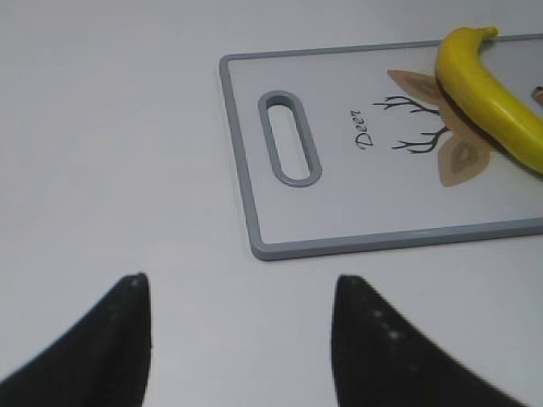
How far away along the pointing direction is the board near (338,201) from the gripper fingertips, in cm? Use a full sentence.
The board near (338,201) lies ahead of the gripper tips, along the gripper axis, by 27.7 cm.
What lateral offset separates the board near (338,201) from the gripper's fingertips, in cm? Use a full sentence.
Lining my fingers up with the board near (338,201) takes a sideways move of 7.8 cm right.
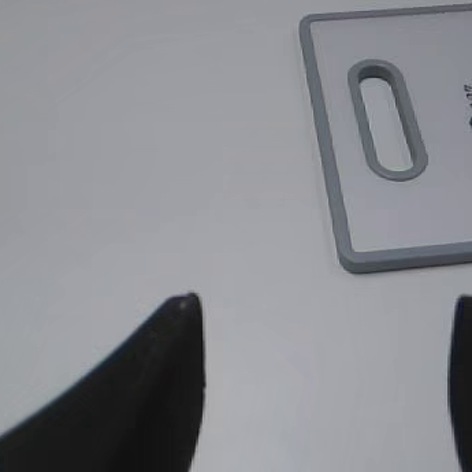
How far away along the pointing direction is the board near (324,133) from the gripper fingertips, in cm? Use a full sentence.
The board near (324,133) lies ahead of the gripper tips, along the gripper axis, by 32.1 cm.
